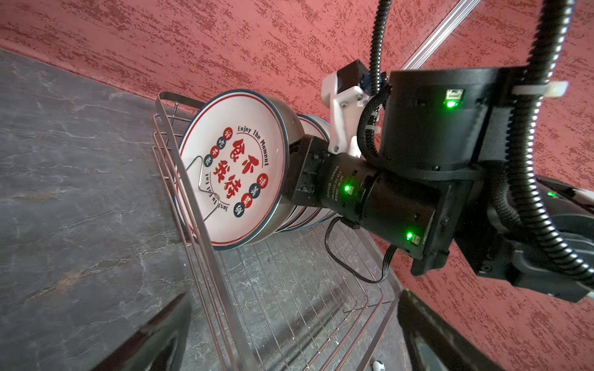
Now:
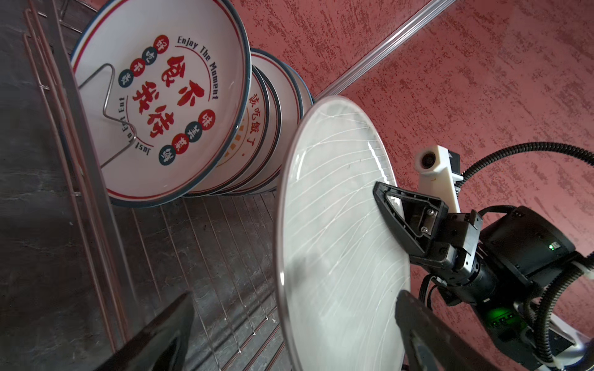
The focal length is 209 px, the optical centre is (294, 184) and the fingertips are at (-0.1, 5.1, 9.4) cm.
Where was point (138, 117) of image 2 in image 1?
[218, 185]
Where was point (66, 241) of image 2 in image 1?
[184, 277]
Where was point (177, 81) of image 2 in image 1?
[240, 157]
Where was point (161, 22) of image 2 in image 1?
[225, 120]
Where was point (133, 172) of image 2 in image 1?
[219, 225]
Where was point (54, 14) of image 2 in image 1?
[171, 131]
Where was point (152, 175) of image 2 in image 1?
[231, 225]
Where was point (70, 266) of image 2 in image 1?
[187, 294]
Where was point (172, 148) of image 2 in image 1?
[241, 204]
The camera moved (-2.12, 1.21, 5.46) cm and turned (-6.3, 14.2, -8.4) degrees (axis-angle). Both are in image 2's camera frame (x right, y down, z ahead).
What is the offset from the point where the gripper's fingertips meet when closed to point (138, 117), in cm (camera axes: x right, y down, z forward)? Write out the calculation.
Match in image 1: (218, 185)
Lens distortion: small, but non-square pixels can throw off triangulation
Estimated depth ≈ 20.5 cm
Right of the camera ≈ -15.3 cm
Down from the camera ≈ -6.2 cm
Offset = (right, down, depth) − fingertips = (-15.3, -6.2, 20.5) − (-0.1, 5.1, 9.4) = (-15.2, -11.3, 11.1) cm
Between the fingers? no
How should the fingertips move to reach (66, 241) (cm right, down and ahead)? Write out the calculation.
Match in image 1: (184, 277)
Lens distortion: small
Corrected for the turn = (184, 277) rotated by (6.3, -14.2, 8.4) degrees = (99, 242)
Parallax in x = 99 − 66 = 33 px
Pixels from centre = 99 − 294 = -195 px
Depth = (focal length × move right − pixels from centre × move ahead) ÷ parallax = (209 × (-2.12) − (-195) × 5.46) ÷ 33 = (-443.08 − (-1064.7)) ÷ 33 = 621.62 ÷ 33 = 18.8 cm
Right of the camera ≈ -20.5 cm
Down from the camera ≈ 4.8 cm
Offset = (right, down, depth) − fingertips = (-20.5, 4.8, 18.8) − (-0.1, 5.1, 9.4) = (-20.4, -0.3, 9.4) cm
Between the fingers? no
